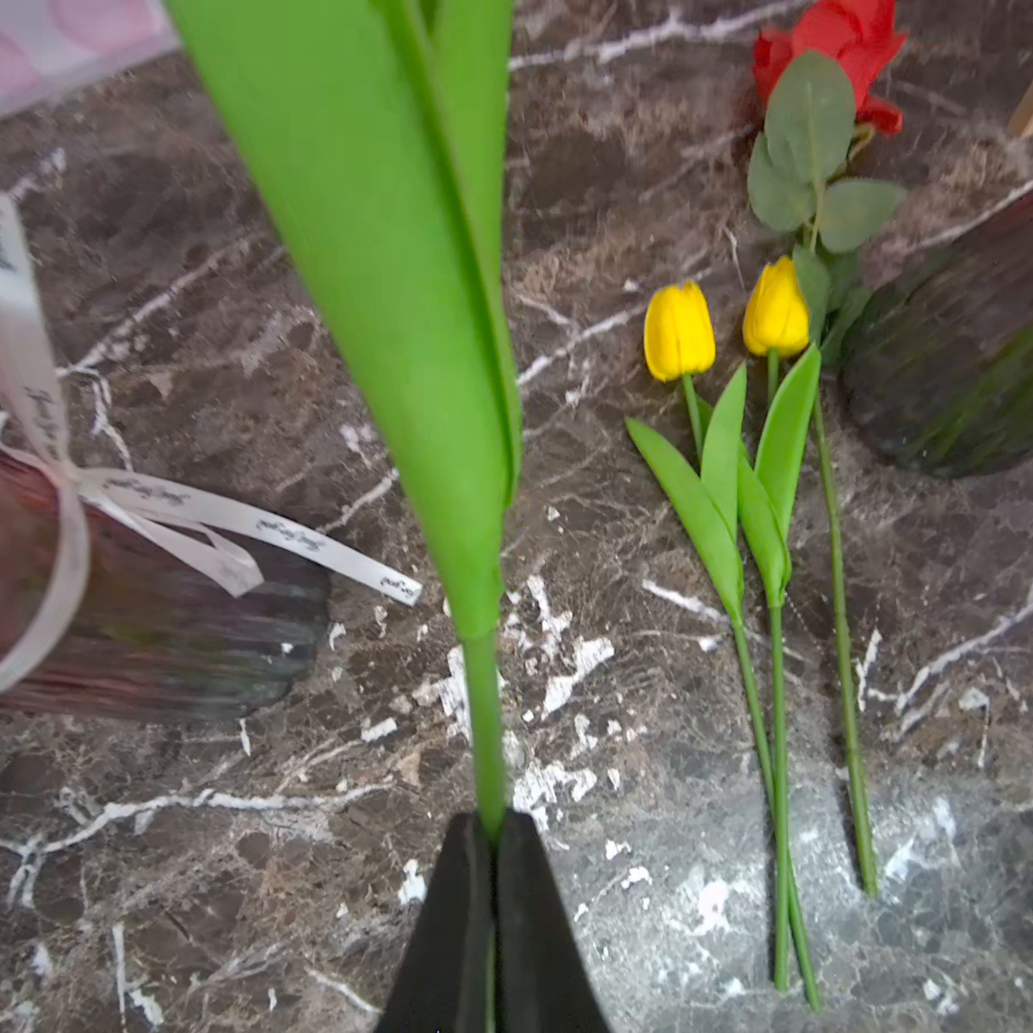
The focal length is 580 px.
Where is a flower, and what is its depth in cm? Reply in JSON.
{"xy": [679, 342], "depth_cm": 29.2}
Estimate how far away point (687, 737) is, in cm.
28.7
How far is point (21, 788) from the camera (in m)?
0.30
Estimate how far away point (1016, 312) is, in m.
0.22
